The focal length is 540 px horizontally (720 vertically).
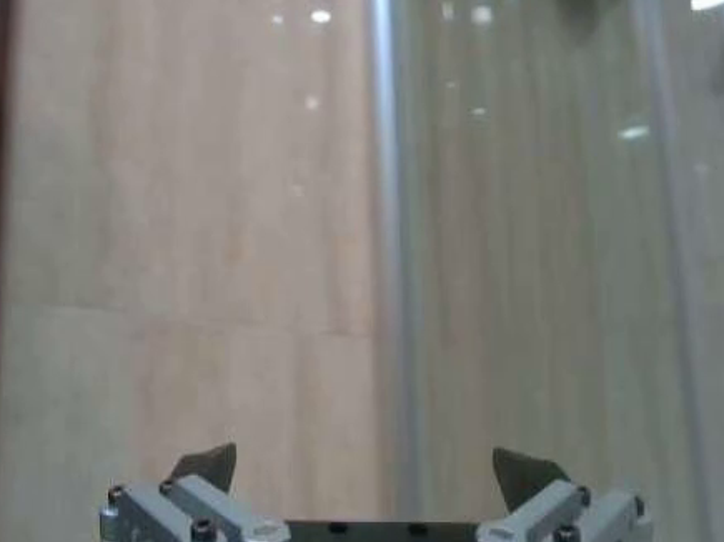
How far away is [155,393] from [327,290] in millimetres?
277

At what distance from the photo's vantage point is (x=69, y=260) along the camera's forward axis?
0.543 metres

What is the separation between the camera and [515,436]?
2.312 feet

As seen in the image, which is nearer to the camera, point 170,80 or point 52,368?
point 52,368

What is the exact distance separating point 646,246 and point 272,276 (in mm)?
450

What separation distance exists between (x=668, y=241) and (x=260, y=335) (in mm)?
481

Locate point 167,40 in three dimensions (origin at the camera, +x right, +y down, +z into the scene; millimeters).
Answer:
(-241, -213, 664)

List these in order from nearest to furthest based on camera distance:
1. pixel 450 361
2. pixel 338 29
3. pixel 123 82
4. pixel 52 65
pixel 52 65 < pixel 123 82 < pixel 450 361 < pixel 338 29

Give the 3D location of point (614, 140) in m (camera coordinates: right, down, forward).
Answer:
(0.301, -0.117, 0.665)

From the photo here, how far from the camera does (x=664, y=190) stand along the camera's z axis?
0.624 meters

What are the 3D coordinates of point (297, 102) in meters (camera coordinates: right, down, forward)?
(-0.097, -0.185, 0.799)

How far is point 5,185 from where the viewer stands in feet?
1.670

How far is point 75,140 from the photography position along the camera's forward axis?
1.858ft

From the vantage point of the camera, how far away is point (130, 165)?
0.605 meters

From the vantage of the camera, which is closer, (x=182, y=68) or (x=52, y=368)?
(x=52, y=368)

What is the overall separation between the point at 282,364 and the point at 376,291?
19.5cm

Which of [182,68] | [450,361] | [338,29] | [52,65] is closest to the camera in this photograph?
[52,65]

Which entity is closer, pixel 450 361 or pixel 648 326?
pixel 648 326

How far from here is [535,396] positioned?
2.278ft

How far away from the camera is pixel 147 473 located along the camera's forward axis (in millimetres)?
563

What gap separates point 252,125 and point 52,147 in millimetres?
258

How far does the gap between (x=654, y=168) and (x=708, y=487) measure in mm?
263

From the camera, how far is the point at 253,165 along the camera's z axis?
727mm
